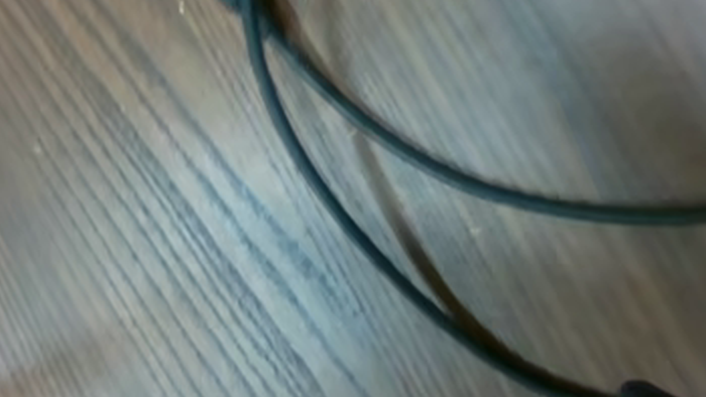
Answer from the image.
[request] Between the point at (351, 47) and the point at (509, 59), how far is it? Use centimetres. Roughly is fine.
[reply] 4 centimetres
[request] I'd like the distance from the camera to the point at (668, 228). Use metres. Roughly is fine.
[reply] 0.16 metres
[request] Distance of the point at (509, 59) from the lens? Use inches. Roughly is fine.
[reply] 7 inches
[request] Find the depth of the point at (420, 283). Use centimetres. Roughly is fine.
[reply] 19 centimetres
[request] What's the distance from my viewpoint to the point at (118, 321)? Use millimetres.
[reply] 233 millimetres
